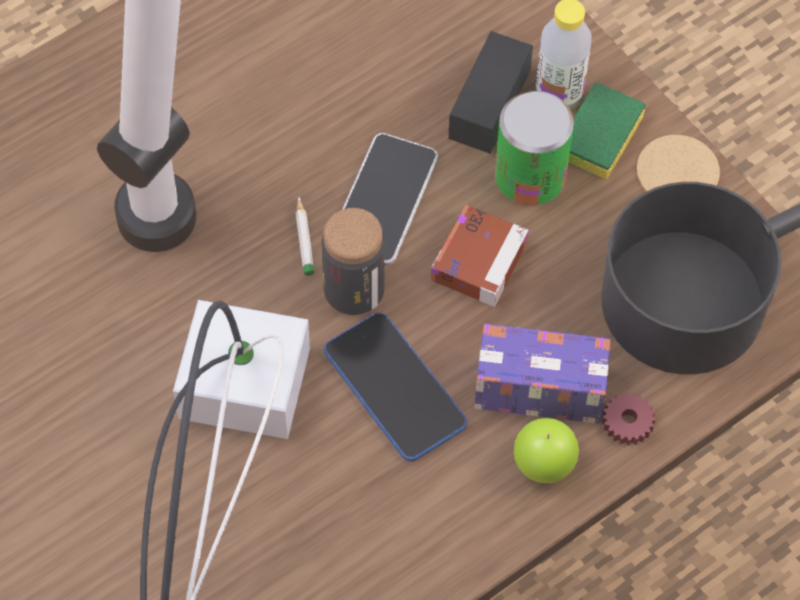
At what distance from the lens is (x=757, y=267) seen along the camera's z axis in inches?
87.28

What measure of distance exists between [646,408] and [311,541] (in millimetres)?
353

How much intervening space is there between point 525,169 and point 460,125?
4.21 inches

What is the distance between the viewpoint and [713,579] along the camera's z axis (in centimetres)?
280.4

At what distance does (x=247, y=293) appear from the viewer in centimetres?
222.4

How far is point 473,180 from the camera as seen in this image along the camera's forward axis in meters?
2.290

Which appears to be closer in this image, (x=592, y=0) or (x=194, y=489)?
(x=194, y=489)

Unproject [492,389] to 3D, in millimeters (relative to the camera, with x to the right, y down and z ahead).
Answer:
(89, 87, 2121)

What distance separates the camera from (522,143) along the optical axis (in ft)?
7.160

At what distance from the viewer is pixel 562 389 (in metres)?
2.102

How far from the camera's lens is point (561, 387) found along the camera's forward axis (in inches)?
82.77

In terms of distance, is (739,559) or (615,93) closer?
(615,93)

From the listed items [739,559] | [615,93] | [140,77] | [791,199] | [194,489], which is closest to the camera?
[140,77]

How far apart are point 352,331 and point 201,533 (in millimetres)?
354

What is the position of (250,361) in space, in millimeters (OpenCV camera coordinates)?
(-144, 59, 2113)

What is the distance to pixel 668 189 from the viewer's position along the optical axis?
2.183 m

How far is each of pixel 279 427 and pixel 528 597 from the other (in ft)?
2.513
